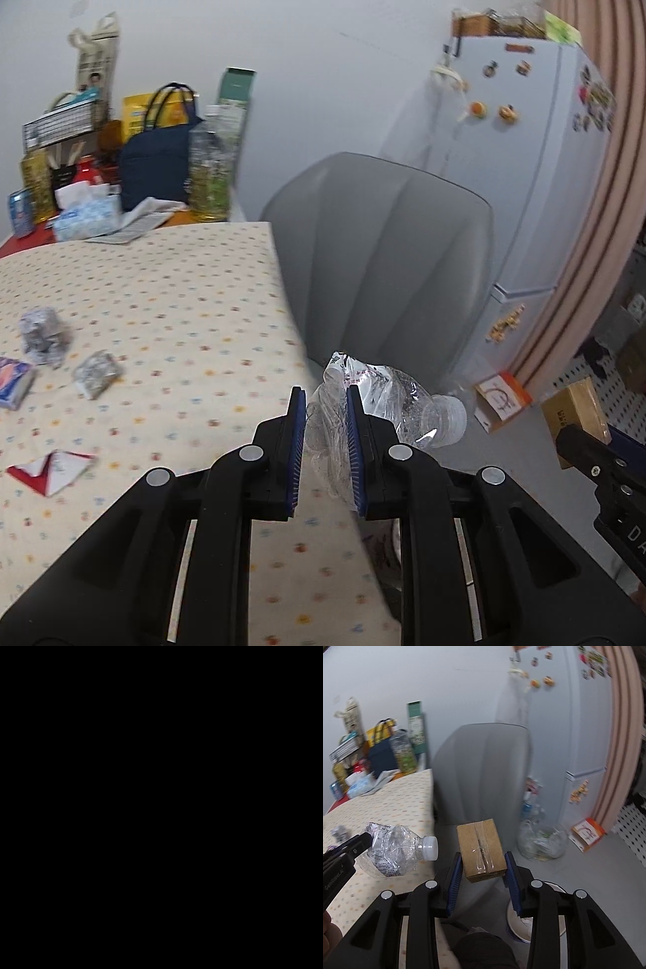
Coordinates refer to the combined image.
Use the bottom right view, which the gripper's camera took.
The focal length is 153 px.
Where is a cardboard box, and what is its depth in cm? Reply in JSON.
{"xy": [481, 849], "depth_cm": 11.4}
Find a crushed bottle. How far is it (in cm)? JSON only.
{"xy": [395, 849], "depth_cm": 16.0}
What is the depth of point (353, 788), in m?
0.511
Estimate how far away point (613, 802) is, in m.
0.843
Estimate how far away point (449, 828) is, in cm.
74.6
